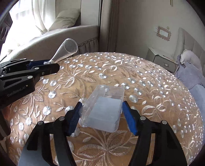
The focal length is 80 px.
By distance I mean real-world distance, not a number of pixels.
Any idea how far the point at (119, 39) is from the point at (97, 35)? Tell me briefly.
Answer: roughly 54.2cm
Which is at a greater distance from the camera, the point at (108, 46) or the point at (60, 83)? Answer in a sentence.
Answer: The point at (108, 46), it's more distant.
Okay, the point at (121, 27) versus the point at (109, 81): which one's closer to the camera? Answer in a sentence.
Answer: That's the point at (109, 81).
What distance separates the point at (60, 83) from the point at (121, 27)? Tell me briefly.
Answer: Estimated: 124.3cm.
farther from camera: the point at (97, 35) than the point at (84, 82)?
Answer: Yes
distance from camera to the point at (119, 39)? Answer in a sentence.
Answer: I'd estimate 111.9cm.
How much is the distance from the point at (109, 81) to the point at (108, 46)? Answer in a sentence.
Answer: I get 74.0cm.
